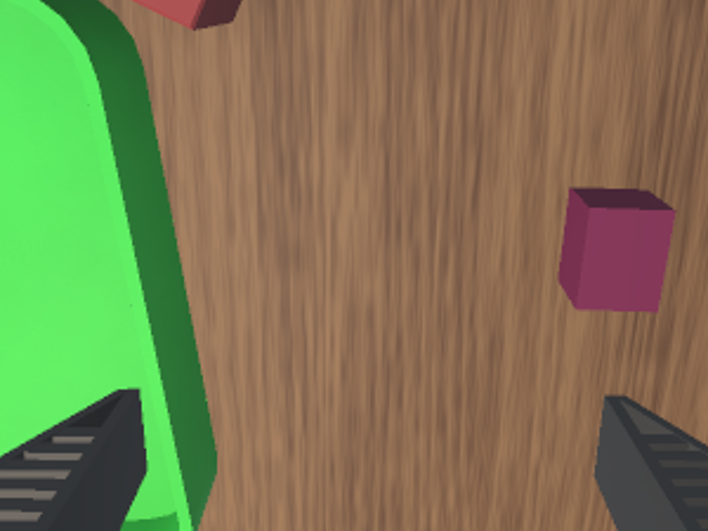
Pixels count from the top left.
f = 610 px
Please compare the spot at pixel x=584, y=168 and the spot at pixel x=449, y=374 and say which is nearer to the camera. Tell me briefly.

The closer one is the spot at pixel x=584, y=168.

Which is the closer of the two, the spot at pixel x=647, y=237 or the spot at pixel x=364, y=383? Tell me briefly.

It looks like the spot at pixel x=647, y=237 is nearer.

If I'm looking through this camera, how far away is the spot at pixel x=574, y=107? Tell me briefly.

Roughly 17.0 centimeters from the viewpoint.

